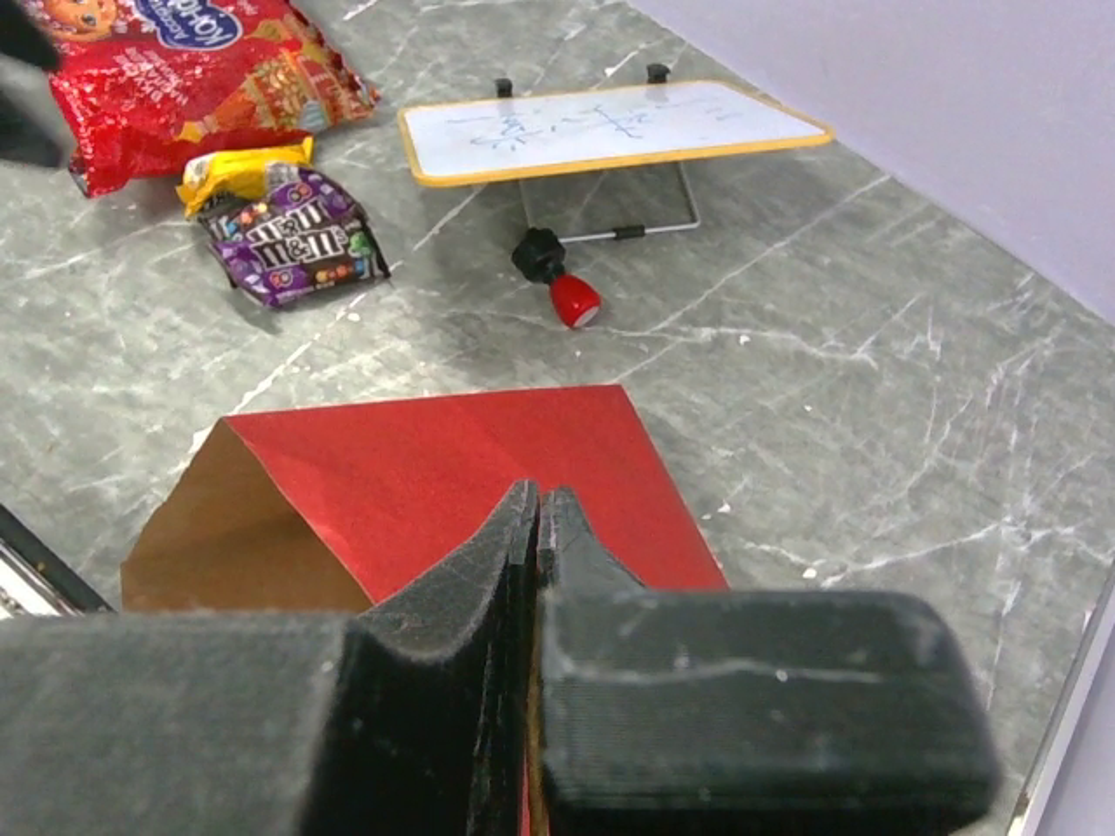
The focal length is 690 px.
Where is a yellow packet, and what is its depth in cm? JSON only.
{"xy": [227, 173], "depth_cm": 51.6}
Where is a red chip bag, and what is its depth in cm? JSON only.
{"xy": [164, 82], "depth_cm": 50.6}
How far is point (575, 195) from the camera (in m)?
0.603
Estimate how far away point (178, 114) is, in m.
0.511
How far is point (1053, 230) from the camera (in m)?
0.609
